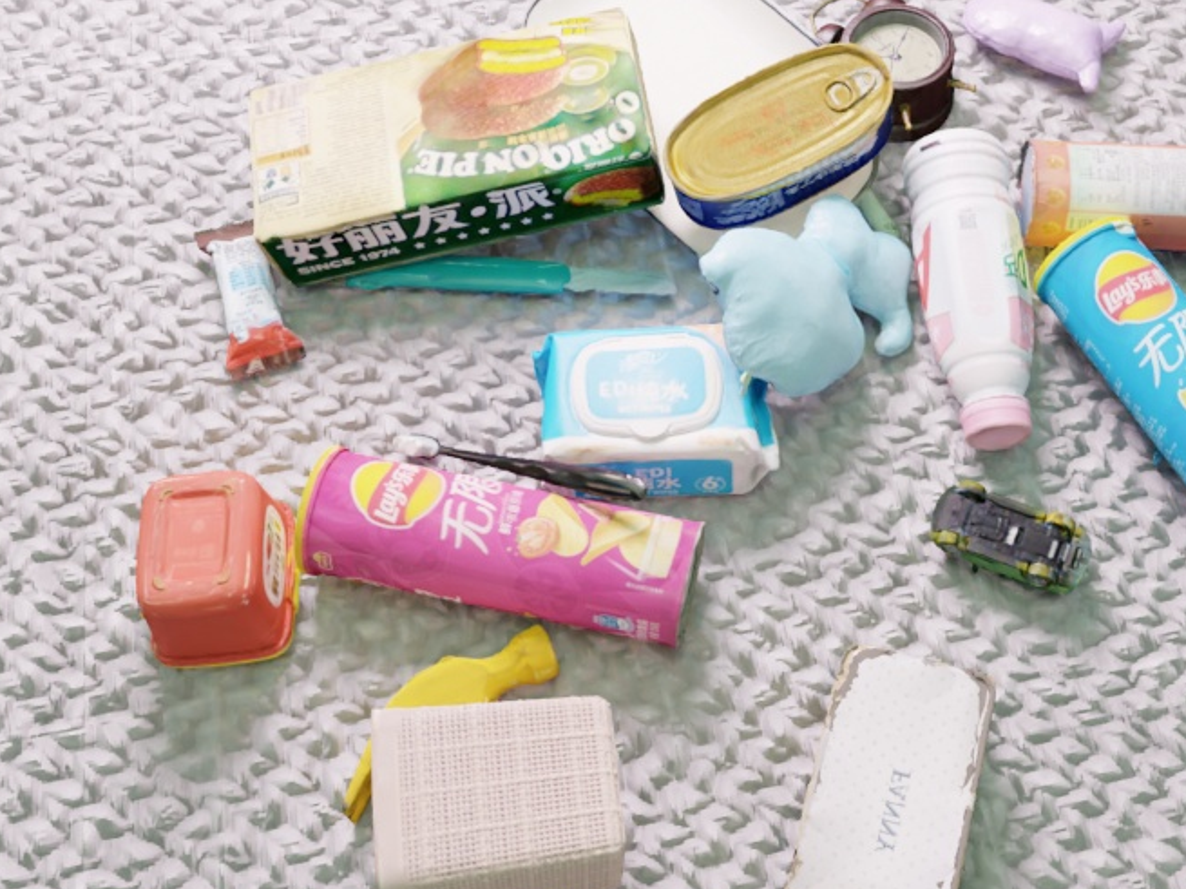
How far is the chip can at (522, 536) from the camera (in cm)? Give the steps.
Edges: (300, 504), (690, 585)
Physical size across the line of sight ≈ 21.6 cm
Size in the image = √((690 - 300)² + (585 - 504)²) = 398 px
Focal length ≈ 1660 px
Depth = focal length × physical size / size in the image = 1660 × 21.6 / 398 = 90.1 cm
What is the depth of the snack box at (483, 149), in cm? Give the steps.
Edges: (252, 193), (645, 104)
Physical size across the line of sight ≈ 24.5 cm
Size in the image = √((645 - 252)² + (193 - 104)²) = 403 px
Depth = focal length × physical size / size in the image = 1660 × 24.5 / 403 = 100.9 cm
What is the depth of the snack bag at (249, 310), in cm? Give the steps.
Edges: (231, 224), (267, 371)
Physical size across the line of sight ≈ 9.1 cm
Size in the image = √((267 - 231)² + (371 - 224)²) = 151 px
Depth = focal length × physical size / size in the image = 1660 × 9.1 / 151 = 100.0 cm
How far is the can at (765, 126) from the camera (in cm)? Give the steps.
Edges: (673, 191), (890, 82)
Physical size across the line of sight ≈ 14.8 cm
Size in the image = √((890 - 673)² + (191 - 82)²) = 243 px
Depth = focal length × physical size / size in the image = 1660 × 14.8 / 243 = 101.1 cm
